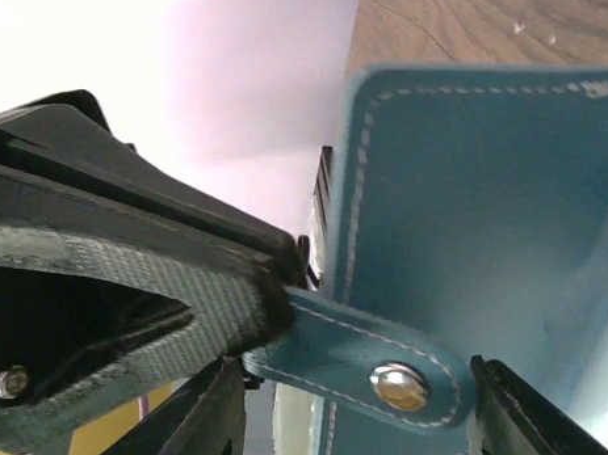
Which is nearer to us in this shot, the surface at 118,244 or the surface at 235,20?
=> the surface at 118,244
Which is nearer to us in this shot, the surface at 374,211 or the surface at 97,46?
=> the surface at 374,211
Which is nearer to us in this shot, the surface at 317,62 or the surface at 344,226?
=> the surface at 344,226
